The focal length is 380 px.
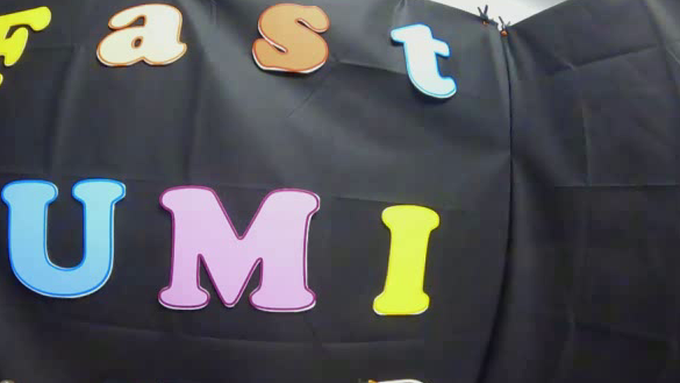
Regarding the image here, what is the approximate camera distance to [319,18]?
0.93m

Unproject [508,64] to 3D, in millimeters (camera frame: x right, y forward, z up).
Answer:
(562, 1095, 478)

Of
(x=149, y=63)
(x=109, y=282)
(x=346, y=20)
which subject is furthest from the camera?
(x=346, y=20)

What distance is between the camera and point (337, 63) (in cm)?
92.8

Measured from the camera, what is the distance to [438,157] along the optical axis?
969 millimetres

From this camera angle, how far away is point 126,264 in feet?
2.38

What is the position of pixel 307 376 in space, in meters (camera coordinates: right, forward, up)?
(-0.062, 0.803, -0.500)

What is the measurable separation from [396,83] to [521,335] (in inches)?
33.26

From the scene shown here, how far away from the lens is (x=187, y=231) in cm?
77.7

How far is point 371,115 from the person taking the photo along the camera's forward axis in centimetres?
93.3

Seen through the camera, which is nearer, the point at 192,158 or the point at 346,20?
the point at 192,158

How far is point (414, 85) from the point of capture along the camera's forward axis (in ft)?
3.21

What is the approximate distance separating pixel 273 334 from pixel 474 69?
3.308ft

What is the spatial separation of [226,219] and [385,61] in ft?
2.04

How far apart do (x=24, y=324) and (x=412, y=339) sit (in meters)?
0.98

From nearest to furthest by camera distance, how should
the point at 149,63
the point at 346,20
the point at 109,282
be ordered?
1. the point at 109,282
2. the point at 149,63
3. the point at 346,20

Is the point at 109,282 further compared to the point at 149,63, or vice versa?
the point at 149,63

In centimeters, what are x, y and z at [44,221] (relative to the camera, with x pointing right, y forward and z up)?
(-66.9, 68.1, -6.0)

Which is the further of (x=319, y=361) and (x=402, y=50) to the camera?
(x=402, y=50)

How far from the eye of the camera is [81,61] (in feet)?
2.46

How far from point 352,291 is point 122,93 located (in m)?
0.77

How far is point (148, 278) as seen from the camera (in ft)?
2.42

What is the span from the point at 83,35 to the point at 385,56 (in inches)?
31.57
